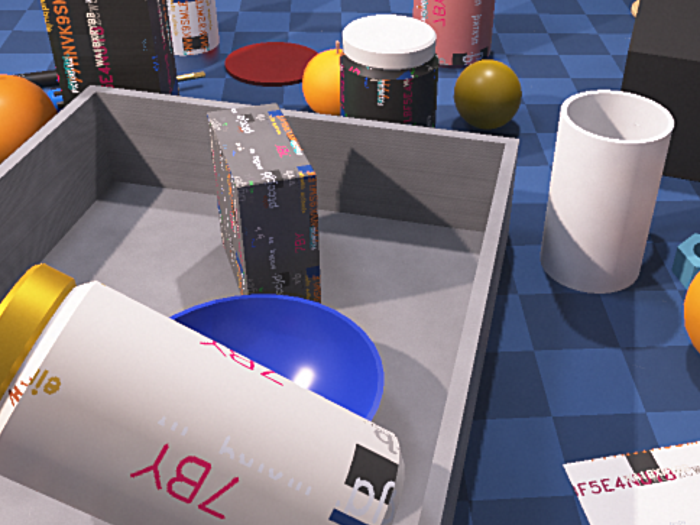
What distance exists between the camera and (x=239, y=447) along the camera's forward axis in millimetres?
298

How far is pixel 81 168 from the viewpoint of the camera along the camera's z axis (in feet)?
2.051

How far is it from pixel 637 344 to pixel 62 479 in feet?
1.154

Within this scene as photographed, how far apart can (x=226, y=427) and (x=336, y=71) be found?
467mm

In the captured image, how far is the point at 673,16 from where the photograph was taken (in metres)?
0.684

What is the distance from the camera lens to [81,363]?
0.946 feet

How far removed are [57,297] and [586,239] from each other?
13.51 inches

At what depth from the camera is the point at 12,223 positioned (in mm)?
557

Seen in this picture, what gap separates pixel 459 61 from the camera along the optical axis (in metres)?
0.825

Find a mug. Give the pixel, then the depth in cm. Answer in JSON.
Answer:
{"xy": [603, 190], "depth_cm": 51.8}

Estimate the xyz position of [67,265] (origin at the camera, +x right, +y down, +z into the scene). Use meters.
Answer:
(-0.180, 0.002, 0.590)

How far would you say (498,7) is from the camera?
0.961 metres

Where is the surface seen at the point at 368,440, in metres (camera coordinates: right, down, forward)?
(0.007, 0.064, 0.322)

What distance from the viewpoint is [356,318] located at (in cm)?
54.3
